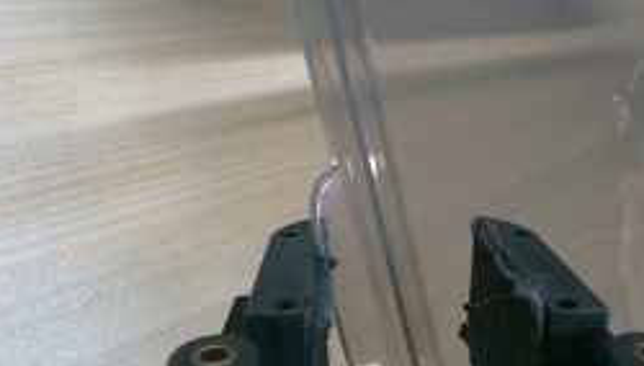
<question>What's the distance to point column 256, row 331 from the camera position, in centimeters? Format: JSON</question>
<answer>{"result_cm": 7.3}</answer>
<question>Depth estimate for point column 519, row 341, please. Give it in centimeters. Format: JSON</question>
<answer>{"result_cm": 7.6}</answer>
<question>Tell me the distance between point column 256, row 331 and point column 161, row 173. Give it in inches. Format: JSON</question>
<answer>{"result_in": 3.4}</answer>
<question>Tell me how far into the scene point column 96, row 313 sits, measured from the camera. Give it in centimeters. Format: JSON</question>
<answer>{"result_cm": 12.3}</answer>
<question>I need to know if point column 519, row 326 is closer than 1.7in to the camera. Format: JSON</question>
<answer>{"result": false}</answer>
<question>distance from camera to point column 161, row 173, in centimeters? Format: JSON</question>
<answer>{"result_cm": 14.9}</answer>
